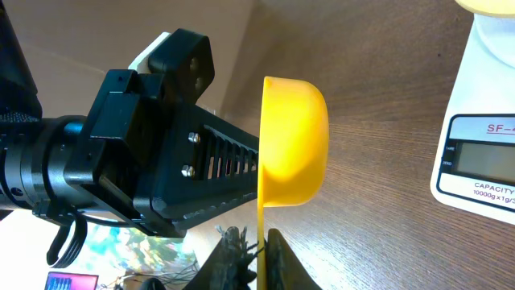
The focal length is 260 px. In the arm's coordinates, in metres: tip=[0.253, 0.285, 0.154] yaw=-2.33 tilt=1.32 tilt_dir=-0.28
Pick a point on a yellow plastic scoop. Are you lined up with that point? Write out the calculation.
Yellow plastic scoop: at (294, 131)
Where the gripper would land, going straight down: (490, 278)
Error right in the image ≈ 0.018 m (measured in the arm's xy plane; from this camera angle, the point appears left of the landing spot)
Error up in the image ≈ 0.041 m
Image right, in the arm's axes = (cos(yaw), sin(yaw)) = (cos(-2.33), sin(-2.33)) = (-0.688, -0.725)
Image up, in the arm's axes = (-sin(yaw), cos(yaw)) = (0.725, -0.688)
Move = error right × image right + error up × image up = 0.018 × (-0.688, -0.725) + 0.041 × (0.725, -0.688) = (0.017, -0.041) m
Goal = tip + move = (0.253, 0.285) + (0.017, -0.041) = (0.270, 0.244) m
Length of the move = √(0.017² + (-0.041)²) = 0.044 m
Lined up (within 0.02 m)? 0.044 ≥ 0.02, so no
